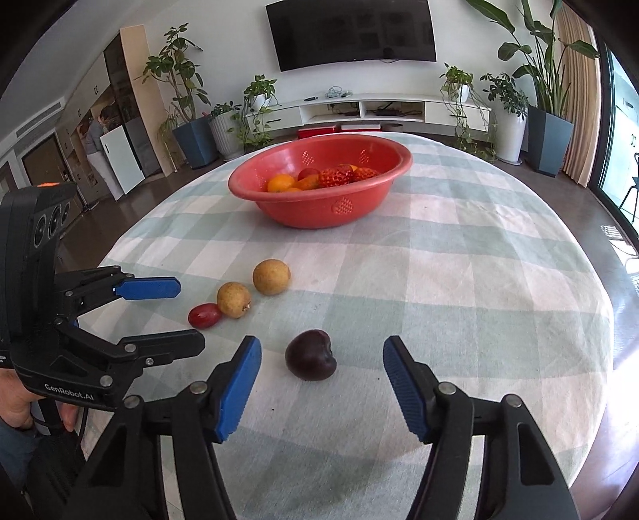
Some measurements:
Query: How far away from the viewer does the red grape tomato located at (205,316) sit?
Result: about 16.7 centimetres
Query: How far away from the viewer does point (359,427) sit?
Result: about 11.3 centimetres
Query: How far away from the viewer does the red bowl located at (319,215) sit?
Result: about 20.7 centimetres
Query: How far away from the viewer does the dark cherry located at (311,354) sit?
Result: about 12.8 centimetres
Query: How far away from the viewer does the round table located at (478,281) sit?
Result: about 16.3 centimetres
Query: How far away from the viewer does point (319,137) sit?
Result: about 30.4 centimetres
